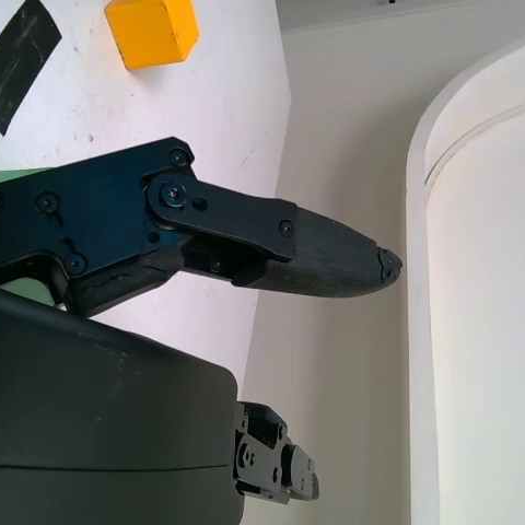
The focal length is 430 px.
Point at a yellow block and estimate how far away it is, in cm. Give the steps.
Position in the image: (154, 32)
Opposite edges: (113, 34), (198, 34)
Size in the image = 198 − 113 = 85 px
Physical size ≈ 6.8 cm
Distance = focal length × physical size / size in the image = 430 × 6.8 / 85 = 34.4 cm
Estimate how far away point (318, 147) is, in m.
1.378
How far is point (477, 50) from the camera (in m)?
1.449
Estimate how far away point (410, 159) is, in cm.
101.6
